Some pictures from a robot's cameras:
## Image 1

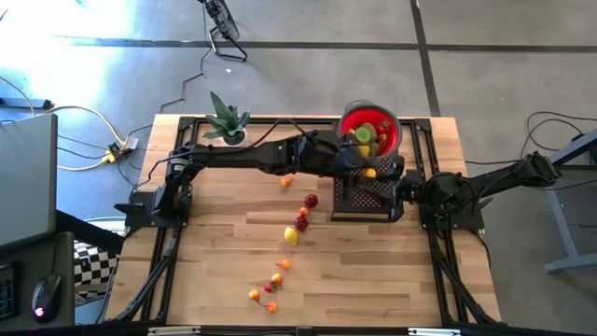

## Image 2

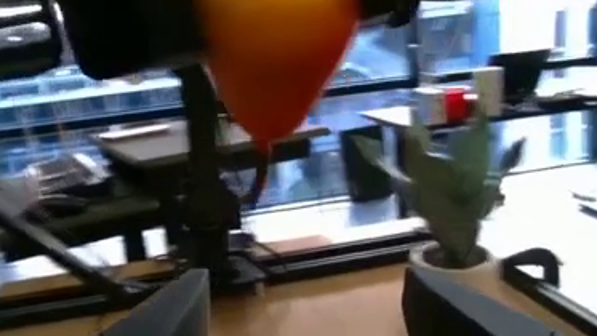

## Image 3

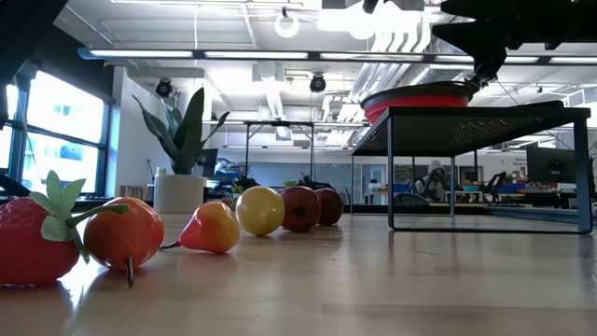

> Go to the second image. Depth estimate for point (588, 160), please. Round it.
approximately 4.1 m
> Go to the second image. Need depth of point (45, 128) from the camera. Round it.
approximately 3.4 m
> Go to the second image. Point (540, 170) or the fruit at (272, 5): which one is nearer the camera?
the fruit at (272, 5)
